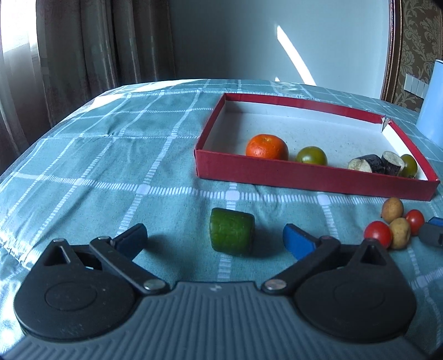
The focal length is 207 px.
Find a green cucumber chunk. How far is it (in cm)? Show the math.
Position in the image: (231, 235)
Edges: (209, 228), (253, 237)
Span in pixels = √((253 − 209)² + (237 − 228)²) = 45 px
True span ≈ 3.0 cm
Distance = focal length × true span / span in pixels = 207 × 3.0 / 45 = 13.8 cm
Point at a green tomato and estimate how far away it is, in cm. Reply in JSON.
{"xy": [311, 156], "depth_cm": 18.7}
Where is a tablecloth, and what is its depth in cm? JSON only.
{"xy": [111, 166], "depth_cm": 23.3}
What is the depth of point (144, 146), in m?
0.263
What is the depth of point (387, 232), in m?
0.119
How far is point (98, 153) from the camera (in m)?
0.255
